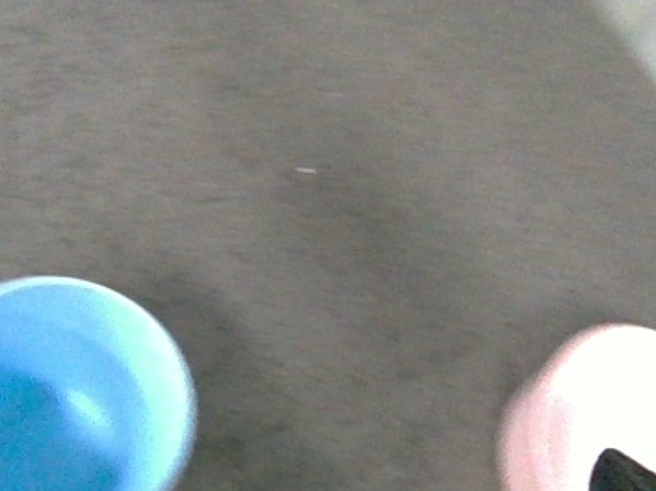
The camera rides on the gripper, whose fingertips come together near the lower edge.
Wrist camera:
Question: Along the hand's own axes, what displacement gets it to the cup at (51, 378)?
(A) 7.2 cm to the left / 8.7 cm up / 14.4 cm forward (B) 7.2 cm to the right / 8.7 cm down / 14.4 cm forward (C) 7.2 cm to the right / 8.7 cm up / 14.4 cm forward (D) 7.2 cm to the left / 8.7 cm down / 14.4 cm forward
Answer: (D)

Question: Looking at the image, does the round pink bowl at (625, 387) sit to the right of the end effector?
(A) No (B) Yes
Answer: (B)

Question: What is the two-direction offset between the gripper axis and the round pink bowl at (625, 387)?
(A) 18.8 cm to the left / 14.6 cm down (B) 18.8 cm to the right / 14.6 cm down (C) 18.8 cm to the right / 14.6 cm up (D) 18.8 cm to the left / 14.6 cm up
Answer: (B)

